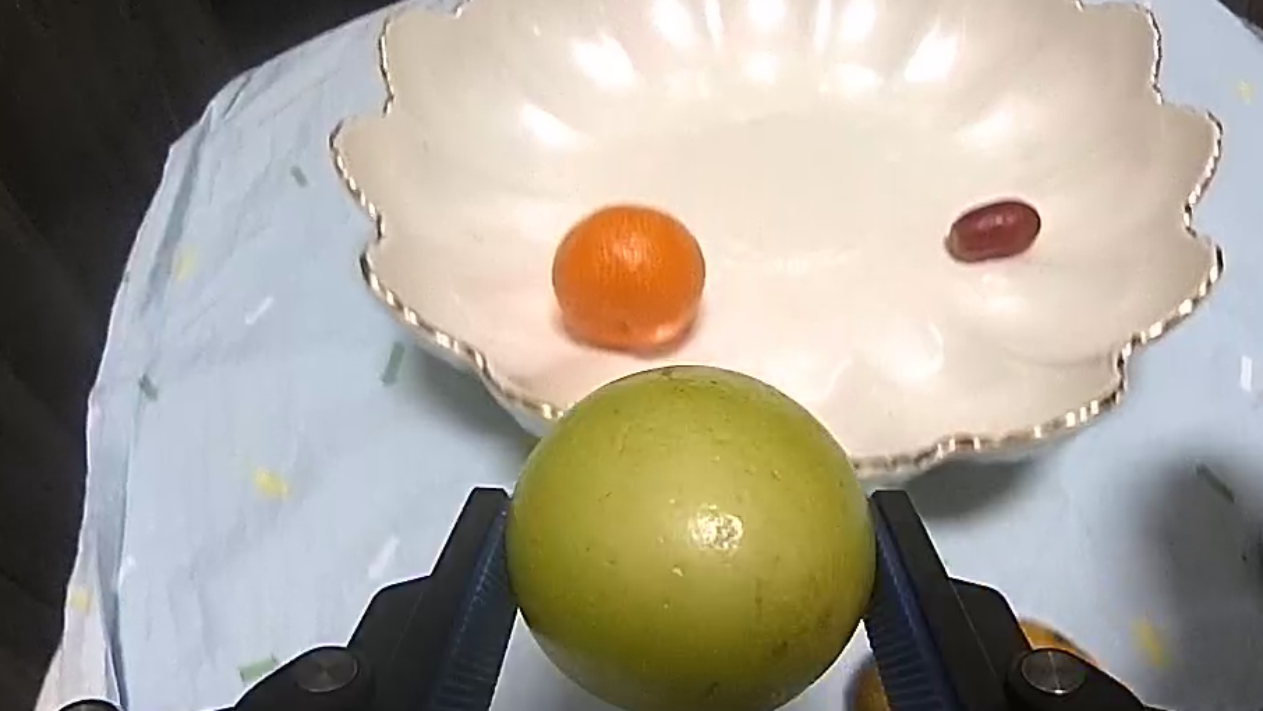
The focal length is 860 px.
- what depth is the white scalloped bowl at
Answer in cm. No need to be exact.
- About 35 cm.
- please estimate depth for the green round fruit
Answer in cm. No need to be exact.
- About 9 cm.
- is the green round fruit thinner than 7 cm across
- Yep.
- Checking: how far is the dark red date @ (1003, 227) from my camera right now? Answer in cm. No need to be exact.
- About 28 cm.
